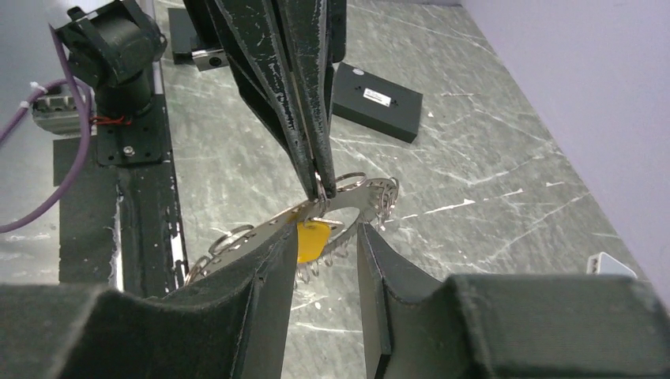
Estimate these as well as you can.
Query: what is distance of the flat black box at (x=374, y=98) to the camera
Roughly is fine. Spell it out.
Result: Five hundred sixty-nine millimetres.
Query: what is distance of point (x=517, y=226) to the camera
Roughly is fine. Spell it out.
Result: Five hundred fifty-five millimetres.
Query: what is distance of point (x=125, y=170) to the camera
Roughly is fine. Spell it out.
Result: Four hundred nineteen millimetres.
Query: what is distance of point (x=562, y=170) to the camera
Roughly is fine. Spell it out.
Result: Six hundred fifty-three millimetres.
